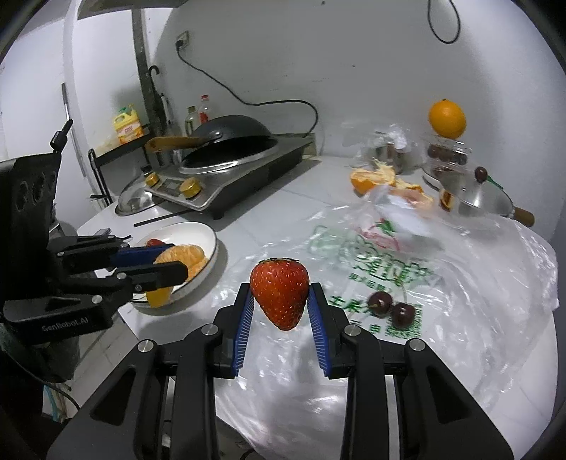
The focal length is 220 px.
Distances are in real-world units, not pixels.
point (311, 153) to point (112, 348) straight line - 150.3 cm
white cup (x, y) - No white cup visible
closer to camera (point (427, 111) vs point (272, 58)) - Point (427, 111)
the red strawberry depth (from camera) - 10.6 cm
